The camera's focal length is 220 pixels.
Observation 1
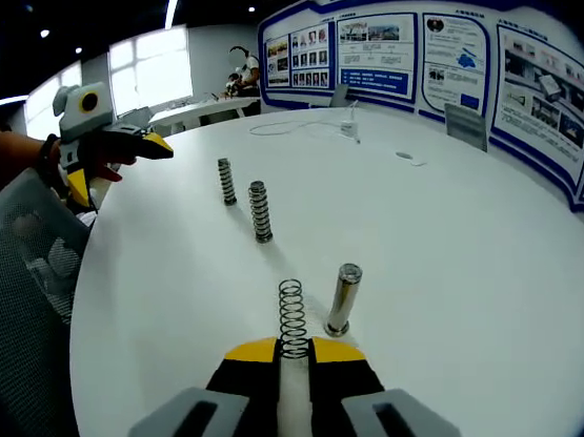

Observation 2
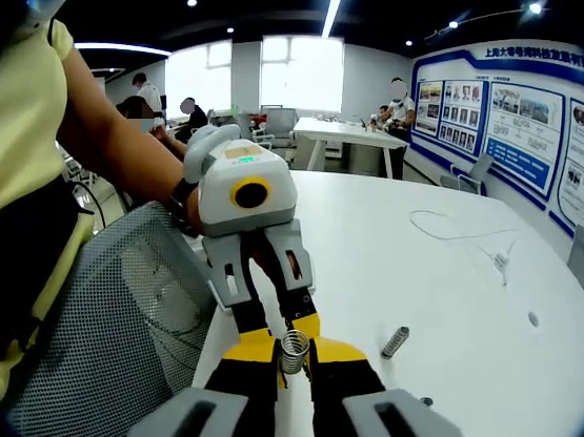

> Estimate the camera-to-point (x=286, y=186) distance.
roughly 15.9 centimetres
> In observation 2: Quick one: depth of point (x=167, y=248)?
roughly 25.0 centimetres
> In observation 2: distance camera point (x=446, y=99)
roughly 253.2 centimetres
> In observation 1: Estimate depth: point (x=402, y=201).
roughly 26.9 centimetres
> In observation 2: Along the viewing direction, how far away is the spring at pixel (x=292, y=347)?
roughly 11.0 centimetres
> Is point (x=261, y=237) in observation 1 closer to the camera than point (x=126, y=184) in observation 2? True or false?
true
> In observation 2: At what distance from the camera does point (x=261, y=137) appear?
roughly 272.4 centimetres
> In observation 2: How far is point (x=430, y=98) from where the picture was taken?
roughly 302.6 centimetres
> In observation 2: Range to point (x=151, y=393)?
roughly 15.6 centimetres
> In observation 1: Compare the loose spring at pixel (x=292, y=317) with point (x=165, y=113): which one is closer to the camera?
the loose spring at pixel (x=292, y=317)
